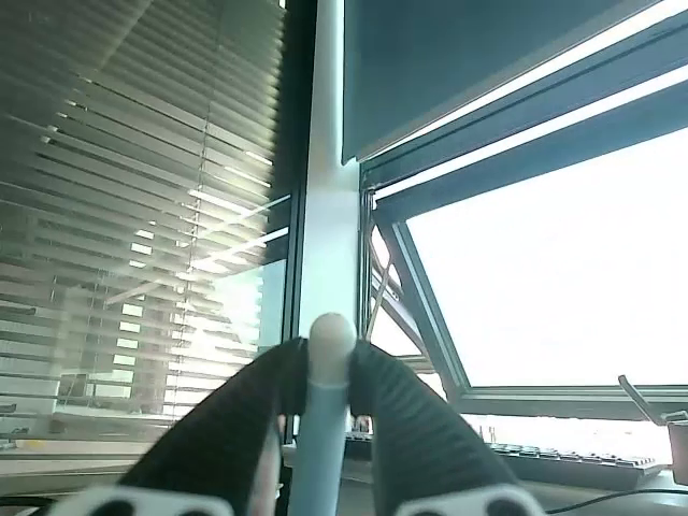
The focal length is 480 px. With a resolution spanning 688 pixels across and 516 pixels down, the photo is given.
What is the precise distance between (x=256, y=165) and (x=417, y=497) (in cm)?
85.3

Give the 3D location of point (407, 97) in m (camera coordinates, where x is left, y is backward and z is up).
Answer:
(-0.087, -0.829, 0.275)

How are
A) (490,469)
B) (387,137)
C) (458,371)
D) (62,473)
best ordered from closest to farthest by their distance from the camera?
1. (490,469)
2. (62,473)
3. (387,137)
4. (458,371)

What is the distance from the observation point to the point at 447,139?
2.986 ft

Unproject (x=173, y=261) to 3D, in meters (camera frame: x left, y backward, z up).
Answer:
(0.285, -0.756, -0.005)

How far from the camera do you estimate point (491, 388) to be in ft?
3.205

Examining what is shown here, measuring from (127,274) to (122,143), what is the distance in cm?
19.8

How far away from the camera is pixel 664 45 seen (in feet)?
2.161

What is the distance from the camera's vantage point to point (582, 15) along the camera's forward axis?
24.74 inches

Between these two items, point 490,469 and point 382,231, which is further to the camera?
point 382,231

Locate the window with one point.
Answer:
[559, 280]

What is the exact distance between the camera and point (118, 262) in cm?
70.2

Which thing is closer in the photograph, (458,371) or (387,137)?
(387,137)

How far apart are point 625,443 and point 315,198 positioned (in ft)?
2.261

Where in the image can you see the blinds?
(130, 215)

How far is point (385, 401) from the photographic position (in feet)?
0.345

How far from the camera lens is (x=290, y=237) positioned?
896mm

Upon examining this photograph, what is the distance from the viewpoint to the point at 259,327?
844mm

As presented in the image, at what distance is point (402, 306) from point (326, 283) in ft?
0.813
